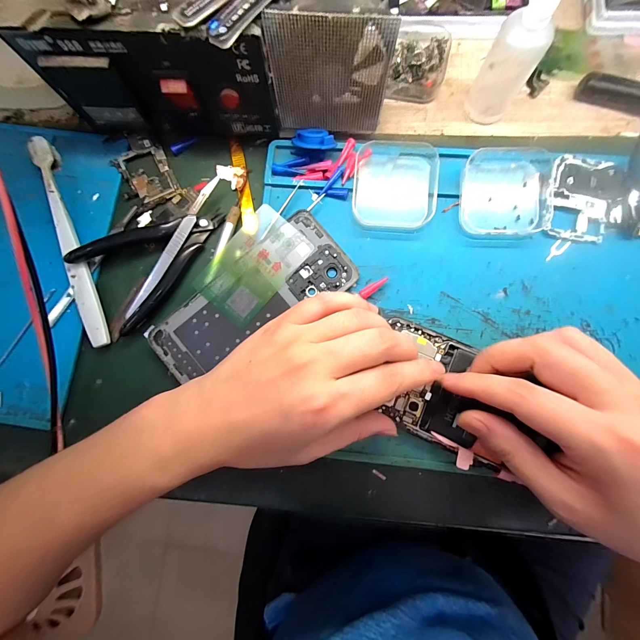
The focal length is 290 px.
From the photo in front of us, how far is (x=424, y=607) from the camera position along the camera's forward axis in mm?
286

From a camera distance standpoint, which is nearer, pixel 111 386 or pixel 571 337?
pixel 571 337

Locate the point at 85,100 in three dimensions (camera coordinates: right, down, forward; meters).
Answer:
(-0.172, -0.160, 0.213)

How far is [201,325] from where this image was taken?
222 mm

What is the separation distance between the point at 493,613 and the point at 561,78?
500 mm

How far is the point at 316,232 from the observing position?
22.8 cm

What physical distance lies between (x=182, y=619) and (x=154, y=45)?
1384 mm

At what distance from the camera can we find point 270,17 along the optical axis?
0.548 ft

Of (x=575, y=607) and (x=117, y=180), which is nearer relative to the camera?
(x=117, y=180)

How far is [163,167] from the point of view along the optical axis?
0.821ft

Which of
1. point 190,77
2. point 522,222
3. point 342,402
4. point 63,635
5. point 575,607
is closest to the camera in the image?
point 342,402

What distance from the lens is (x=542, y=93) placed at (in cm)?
25.0

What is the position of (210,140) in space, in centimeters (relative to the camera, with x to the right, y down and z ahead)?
(-9.4, -15.4, 25.0)

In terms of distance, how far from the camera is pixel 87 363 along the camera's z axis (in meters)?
0.23

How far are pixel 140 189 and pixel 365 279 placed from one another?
0.20 meters

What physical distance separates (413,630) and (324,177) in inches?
16.36

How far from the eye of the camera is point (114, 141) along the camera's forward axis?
25.2cm

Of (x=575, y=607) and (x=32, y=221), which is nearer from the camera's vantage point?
(x=32, y=221)

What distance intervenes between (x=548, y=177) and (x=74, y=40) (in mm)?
335

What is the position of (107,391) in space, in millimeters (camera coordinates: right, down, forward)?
(-166, 56, 227)

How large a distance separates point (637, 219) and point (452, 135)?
153 millimetres

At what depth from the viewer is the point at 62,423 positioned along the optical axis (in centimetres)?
21.6

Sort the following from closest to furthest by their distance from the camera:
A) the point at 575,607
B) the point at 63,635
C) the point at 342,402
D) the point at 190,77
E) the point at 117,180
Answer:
the point at 342,402 → the point at 190,77 → the point at 117,180 → the point at 575,607 → the point at 63,635
